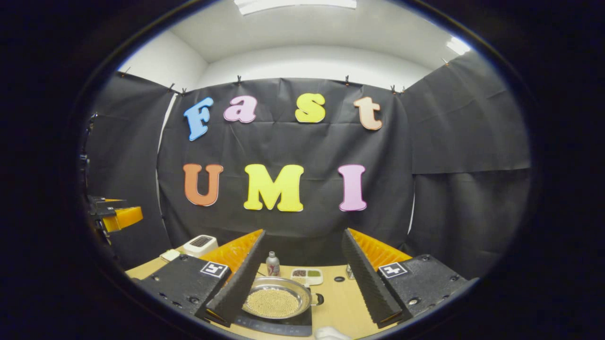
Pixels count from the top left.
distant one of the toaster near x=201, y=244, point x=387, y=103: point x=387, y=103
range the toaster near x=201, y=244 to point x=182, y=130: 95.6 cm
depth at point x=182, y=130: 87.2 cm
